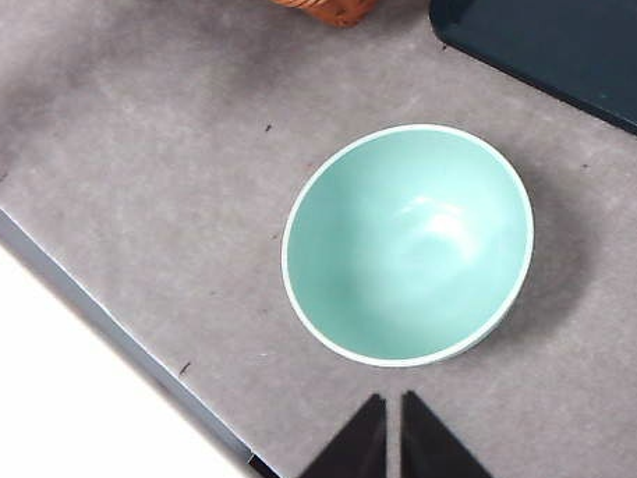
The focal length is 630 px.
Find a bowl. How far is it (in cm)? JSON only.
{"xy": [407, 244], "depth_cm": 34.5}
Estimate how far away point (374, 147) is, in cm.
31.5
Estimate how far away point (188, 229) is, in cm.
39.5
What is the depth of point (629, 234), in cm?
31.7
